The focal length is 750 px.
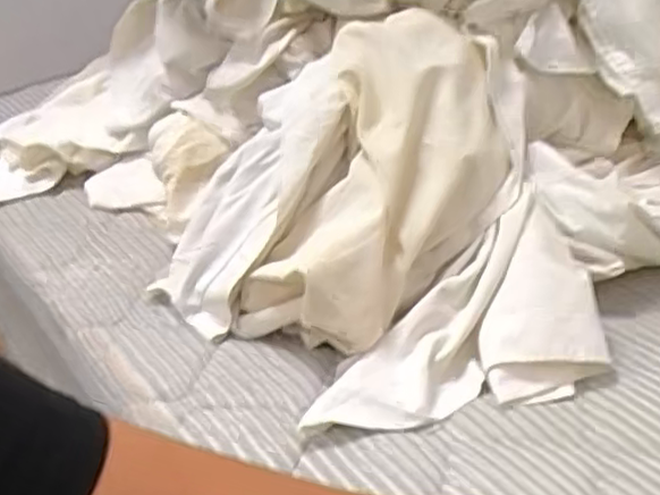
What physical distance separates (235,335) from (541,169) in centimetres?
34.3

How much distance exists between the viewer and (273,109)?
2.560ft

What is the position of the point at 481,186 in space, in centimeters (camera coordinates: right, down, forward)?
(14.0, -5.6, 70.2)

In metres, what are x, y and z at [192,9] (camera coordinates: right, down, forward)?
(-0.179, -0.308, 0.979)

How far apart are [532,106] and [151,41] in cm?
52.9

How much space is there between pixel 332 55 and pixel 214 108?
0.181 m

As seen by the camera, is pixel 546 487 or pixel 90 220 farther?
pixel 90 220

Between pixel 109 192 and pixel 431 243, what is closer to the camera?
pixel 431 243

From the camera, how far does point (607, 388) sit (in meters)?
0.633

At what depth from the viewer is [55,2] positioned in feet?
4.092

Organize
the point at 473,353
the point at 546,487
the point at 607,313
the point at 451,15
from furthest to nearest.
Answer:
1. the point at 451,15
2. the point at 607,313
3. the point at 473,353
4. the point at 546,487

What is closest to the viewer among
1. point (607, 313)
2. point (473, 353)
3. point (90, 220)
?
point (473, 353)

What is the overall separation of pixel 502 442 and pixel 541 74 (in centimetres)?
48.0

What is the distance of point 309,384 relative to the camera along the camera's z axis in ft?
2.100

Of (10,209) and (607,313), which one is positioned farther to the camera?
(10,209)

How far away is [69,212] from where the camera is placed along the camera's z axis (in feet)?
3.185

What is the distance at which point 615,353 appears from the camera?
666 millimetres

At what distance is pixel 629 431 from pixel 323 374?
251mm

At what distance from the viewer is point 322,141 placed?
0.728 m

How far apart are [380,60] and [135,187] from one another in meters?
0.387

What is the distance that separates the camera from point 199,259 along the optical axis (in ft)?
2.443

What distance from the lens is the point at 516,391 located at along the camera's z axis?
63.2 centimetres

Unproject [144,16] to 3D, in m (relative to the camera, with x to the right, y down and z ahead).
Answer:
(-0.270, -0.336, 1.097)
